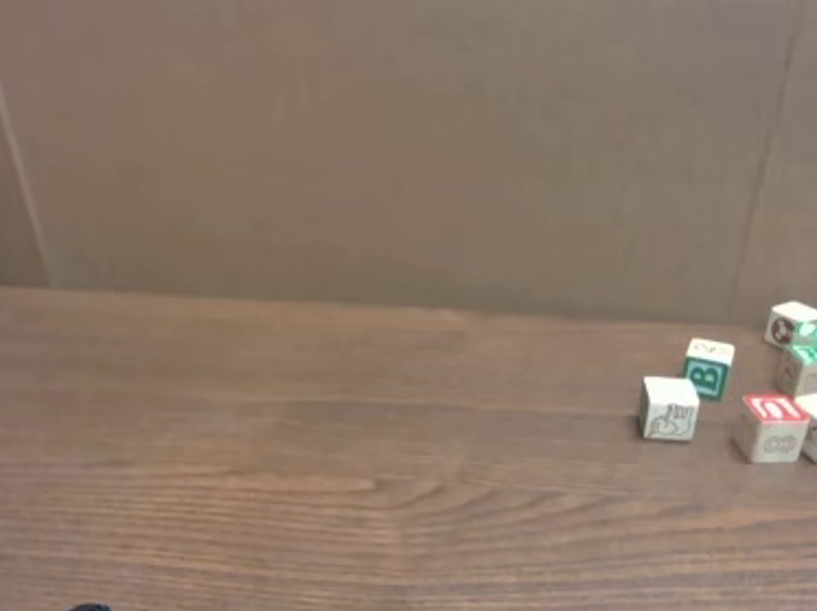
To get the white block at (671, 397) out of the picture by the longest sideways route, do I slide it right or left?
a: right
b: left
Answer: b: left
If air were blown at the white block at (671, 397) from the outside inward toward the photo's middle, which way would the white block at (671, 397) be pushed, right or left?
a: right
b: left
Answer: b: left
